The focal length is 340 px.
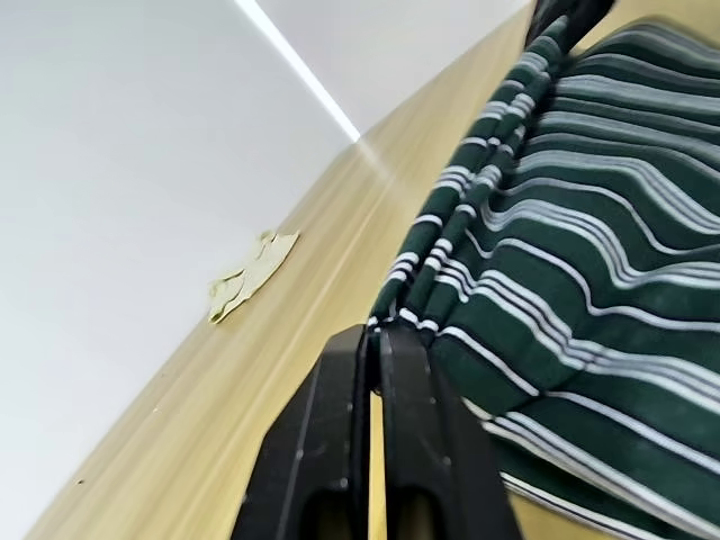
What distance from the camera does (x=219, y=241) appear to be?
2.405 ft

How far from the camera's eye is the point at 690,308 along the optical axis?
0.11 metres

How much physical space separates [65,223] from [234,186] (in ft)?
1.00

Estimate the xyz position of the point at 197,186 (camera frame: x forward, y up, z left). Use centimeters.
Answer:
(71.2, 22.3, 35.1)

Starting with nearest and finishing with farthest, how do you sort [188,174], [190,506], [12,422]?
1. [190,506]
2. [12,422]
3. [188,174]

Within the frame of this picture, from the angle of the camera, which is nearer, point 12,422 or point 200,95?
point 12,422

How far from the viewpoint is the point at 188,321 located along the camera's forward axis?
2.232 ft

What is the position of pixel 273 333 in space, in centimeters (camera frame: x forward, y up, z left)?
(38.8, -4.6, 10.5)

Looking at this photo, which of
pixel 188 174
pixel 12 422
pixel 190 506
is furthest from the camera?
pixel 188 174

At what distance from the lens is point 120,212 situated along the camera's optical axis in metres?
0.63

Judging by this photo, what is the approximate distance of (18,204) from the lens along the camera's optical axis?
538mm

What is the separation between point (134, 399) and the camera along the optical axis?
0.62m

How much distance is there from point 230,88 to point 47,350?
62.7 centimetres

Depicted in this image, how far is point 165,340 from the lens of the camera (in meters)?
0.66

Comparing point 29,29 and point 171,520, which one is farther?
point 29,29

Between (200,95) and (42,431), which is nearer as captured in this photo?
(42,431)

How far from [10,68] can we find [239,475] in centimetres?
73.0

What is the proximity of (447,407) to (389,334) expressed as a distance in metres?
0.03

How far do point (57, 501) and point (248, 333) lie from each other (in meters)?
0.41

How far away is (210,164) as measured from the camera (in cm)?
72.8

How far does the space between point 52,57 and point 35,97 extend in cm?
8.0

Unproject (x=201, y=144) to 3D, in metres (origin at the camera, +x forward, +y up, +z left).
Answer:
(0.718, 0.313, 0.344)

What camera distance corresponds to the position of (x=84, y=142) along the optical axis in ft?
1.96
